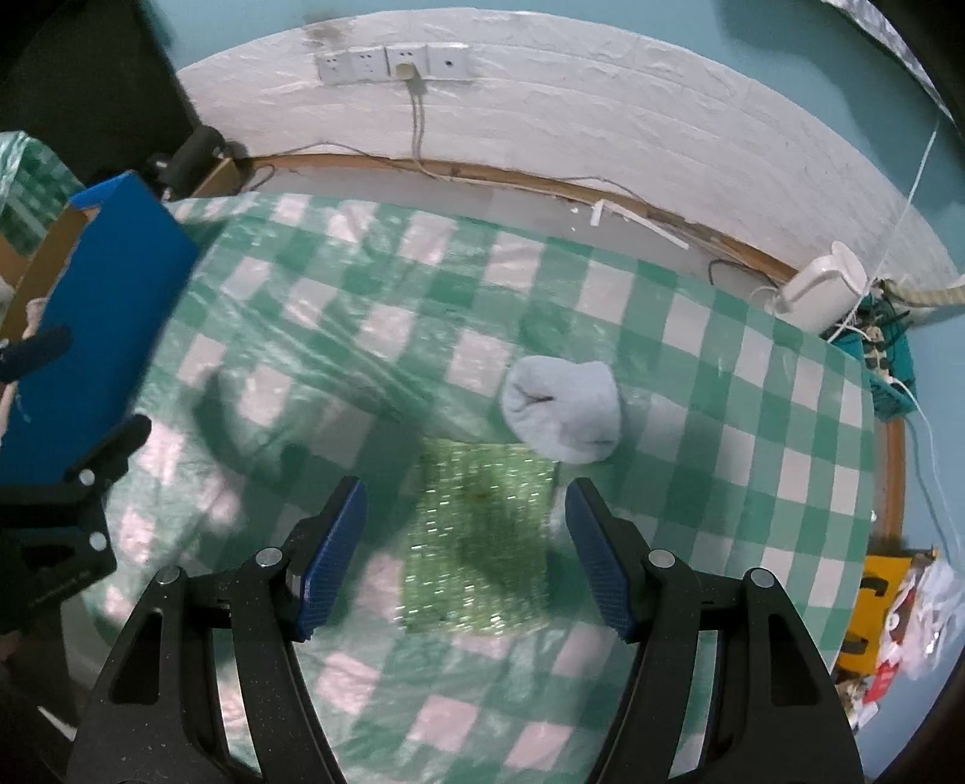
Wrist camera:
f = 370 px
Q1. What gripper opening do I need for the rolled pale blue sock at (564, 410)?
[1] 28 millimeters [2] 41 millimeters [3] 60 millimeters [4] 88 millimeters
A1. [3] 60 millimeters

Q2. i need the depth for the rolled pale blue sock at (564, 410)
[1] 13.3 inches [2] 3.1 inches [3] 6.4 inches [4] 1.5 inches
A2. [3] 6.4 inches

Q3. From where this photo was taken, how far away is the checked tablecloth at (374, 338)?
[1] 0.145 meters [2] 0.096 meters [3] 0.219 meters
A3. [3] 0.219 meters

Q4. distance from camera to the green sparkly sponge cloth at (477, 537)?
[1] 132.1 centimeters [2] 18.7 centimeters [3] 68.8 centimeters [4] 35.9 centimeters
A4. [2] 18.7 centimeters

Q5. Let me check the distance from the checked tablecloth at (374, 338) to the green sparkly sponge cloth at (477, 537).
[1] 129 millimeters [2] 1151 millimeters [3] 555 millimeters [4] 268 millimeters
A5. [1] 129 millimeters

